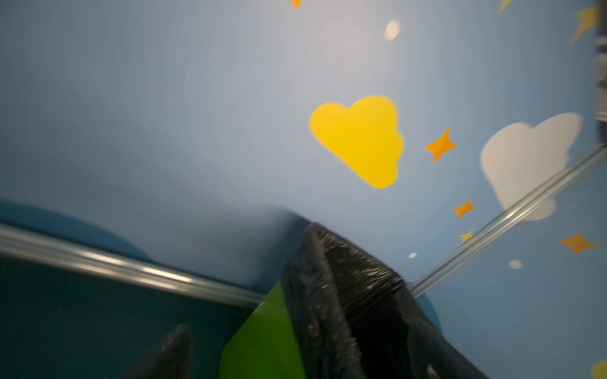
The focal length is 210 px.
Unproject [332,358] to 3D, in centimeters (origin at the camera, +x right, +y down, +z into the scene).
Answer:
(3.0, 16.7, 21.5)

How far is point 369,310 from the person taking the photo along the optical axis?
0.48 metres

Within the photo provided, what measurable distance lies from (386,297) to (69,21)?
63.0 cm

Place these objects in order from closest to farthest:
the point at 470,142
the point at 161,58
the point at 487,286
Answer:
the point at 161,58
the point at 470,142
the point at 487,286

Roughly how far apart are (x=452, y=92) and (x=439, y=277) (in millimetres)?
597

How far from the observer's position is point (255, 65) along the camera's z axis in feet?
0.98

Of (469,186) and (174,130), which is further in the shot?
(469,186)

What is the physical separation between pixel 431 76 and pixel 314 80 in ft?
0.65

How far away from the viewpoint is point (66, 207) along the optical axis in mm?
353

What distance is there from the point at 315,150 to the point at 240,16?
0.20m

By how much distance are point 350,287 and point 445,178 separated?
325 millimetres

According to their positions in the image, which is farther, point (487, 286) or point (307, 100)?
point (487, 286)

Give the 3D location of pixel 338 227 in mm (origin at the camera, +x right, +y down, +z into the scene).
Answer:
(85, 89, 517)

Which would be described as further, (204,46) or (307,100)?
(307,100)

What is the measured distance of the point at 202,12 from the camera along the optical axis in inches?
10.25

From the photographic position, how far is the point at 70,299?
37.4 centimetres

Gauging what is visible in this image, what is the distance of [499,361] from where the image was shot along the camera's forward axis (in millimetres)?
564

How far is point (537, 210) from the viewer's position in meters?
0.63

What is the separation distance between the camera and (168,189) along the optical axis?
0.38m

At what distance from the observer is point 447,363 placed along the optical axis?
0.07 meters

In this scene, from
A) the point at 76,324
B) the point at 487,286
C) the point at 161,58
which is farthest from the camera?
the point at 487,286

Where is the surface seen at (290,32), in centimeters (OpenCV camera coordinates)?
(-1.7, -18.5, 28.8)

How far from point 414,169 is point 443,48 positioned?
205mm
